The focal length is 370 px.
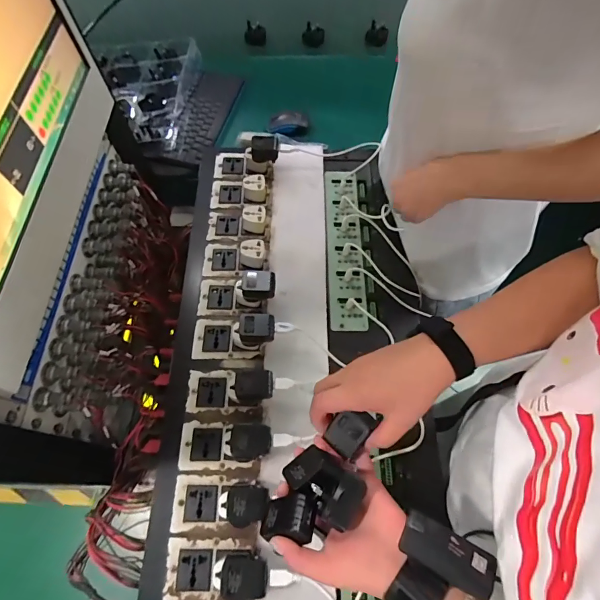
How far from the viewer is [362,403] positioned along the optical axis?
34.7 centimetres

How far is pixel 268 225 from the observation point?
0.672 m

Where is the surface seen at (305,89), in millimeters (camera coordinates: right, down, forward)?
(12, -522, 924)

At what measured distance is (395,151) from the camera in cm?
47.9

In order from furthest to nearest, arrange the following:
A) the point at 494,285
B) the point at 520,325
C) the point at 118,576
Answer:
the point at 494,285
the point at 118,576
the point at 520,325

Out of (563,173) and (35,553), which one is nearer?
(563,173)

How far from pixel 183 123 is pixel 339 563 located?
0.848 m

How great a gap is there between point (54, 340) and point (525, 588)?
57.2cm

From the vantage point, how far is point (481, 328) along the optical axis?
35.9cm

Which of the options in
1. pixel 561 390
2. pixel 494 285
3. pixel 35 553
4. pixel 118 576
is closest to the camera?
pixel 561 390

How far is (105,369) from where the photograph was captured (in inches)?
23.33

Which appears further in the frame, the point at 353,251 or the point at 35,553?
the point at 35,553

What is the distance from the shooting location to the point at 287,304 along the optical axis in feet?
1.946

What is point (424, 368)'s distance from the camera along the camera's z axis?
338 mm

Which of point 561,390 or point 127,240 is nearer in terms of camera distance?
point 561,390

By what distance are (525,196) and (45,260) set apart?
668mm

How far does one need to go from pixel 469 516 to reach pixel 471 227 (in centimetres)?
36.8

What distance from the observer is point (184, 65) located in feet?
2.935

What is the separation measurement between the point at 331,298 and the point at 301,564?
0.378 m

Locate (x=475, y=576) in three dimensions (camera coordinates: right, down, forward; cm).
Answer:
(13.2, 20.8, 28.1)

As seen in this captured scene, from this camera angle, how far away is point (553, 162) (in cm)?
34.5

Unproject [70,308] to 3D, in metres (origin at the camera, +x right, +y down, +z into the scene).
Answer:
(-0.335, 0.012, 0.545)

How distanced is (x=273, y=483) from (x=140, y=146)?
68.7 cm
